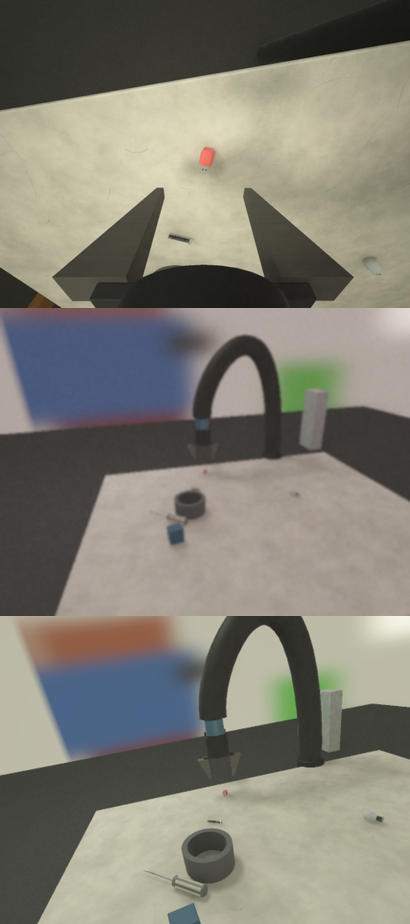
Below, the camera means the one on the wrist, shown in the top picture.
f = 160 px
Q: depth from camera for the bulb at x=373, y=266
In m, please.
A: 0.267
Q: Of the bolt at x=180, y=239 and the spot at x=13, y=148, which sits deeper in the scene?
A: bolt at x=180, y=239
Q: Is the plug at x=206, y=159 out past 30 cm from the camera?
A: no
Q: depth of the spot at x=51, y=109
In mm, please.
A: 150
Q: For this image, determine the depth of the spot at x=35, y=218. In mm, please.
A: 226
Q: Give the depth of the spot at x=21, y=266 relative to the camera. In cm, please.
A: 28.7
